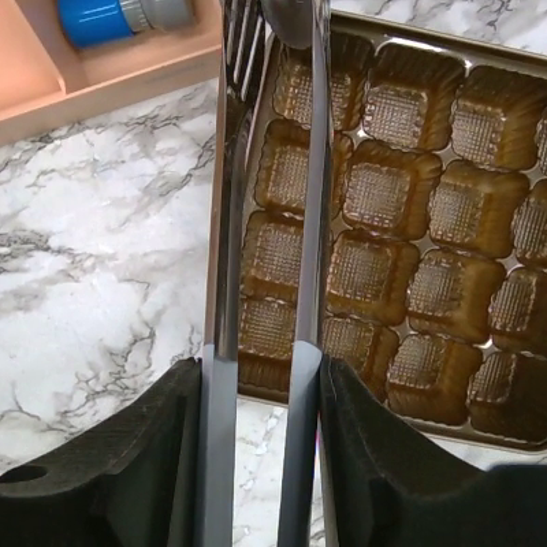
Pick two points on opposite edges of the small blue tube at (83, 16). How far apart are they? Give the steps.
Actual size: about 3.0 cm
Edge pixels: (62, 22), (120, 8)
Size in the image = sqrt((120 - 62)^2 + (22 - 8)^2) = 60 px
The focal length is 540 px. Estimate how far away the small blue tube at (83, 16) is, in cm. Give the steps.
Depth = focal length * actual size / size in the image = 540 * 3.0 / 60 = 27.0 cm
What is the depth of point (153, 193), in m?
0.30
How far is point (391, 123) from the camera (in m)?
0.28
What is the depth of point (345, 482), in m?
0.08
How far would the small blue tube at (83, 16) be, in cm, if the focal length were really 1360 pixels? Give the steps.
Depth = focal length * actual size / size in the image = 1360 * 3.0 / 60 = 68.0 cm
